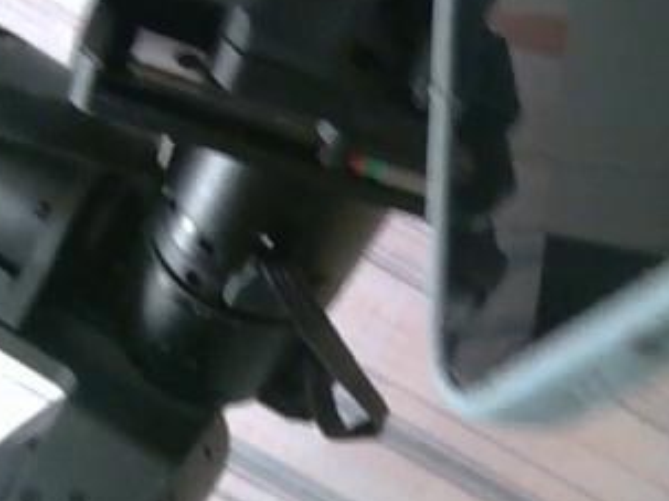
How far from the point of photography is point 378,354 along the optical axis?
25.88 inches

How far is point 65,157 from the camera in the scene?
211mm

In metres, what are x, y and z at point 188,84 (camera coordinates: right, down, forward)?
(-0.027, -0.031, 0.168)

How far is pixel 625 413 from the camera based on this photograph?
25.50 inches

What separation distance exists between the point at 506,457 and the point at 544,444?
0.031 meters

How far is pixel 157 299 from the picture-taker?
22.8cm

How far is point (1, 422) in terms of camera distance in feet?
2.191

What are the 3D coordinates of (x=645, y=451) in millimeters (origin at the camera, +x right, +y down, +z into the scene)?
(242, 156, 647)

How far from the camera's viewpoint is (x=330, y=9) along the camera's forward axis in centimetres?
15.4

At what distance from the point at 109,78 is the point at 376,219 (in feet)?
0.221

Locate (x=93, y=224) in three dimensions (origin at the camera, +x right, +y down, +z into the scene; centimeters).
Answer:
(-5.8, -0.6, 22.0)

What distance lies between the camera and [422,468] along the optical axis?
0.656m

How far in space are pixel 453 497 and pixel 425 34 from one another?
54.2 centimetres

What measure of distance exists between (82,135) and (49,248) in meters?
0.029

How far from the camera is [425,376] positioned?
0.656 m

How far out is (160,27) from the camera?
173mm

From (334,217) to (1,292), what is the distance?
0.287ft
